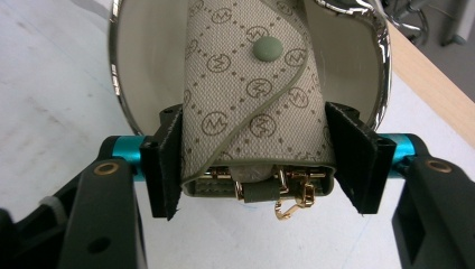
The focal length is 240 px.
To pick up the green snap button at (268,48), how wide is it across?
1.2 cm

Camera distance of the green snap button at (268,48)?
9.7 cm

